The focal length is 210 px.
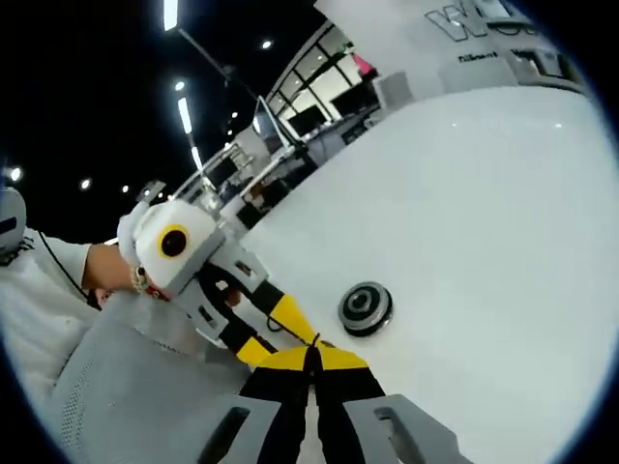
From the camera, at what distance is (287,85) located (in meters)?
3.328

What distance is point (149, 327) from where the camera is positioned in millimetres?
220

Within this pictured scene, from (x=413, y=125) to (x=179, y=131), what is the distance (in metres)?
4.143

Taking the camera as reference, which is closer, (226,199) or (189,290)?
(189,290)

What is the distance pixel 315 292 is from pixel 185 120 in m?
3.467

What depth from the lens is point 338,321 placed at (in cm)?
17.3

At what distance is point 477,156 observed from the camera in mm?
205

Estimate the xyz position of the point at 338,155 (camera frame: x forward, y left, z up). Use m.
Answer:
(0.686, -0.097, 0.329)

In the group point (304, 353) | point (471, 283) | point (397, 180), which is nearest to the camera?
point (304, 353)

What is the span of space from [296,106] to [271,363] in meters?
4.822

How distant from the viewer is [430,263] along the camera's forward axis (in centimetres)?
15.4

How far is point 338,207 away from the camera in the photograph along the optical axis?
1.138ft

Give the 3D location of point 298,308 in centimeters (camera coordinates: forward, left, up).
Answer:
(14.1, 1.0, -4.5)

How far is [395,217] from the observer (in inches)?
9.12

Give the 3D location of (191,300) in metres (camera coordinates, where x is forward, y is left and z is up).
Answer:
(0.155, 0.108, -0.048)

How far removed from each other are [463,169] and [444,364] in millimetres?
245

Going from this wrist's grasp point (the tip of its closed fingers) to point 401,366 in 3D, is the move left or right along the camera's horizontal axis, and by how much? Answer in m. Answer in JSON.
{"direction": "right", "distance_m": 0.055}

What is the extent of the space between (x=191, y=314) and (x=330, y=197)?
33.5cm

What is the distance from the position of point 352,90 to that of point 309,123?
3.156ft

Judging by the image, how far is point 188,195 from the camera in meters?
4.645

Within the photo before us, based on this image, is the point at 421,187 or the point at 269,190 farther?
the point at 269,190

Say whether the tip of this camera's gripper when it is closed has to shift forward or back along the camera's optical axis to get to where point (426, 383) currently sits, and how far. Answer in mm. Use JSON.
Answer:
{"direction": "back", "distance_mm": 36}

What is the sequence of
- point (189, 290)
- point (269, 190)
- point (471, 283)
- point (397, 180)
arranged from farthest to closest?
point (269, 190) → point (397, 180) → point (189, 290) → point (471, 283)

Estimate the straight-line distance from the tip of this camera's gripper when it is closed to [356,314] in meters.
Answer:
0.035

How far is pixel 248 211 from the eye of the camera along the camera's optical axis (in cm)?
372.9

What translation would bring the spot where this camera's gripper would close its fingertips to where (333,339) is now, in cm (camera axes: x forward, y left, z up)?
(3.5, -1.4, -1.8)

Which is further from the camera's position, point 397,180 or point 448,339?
point 397,180
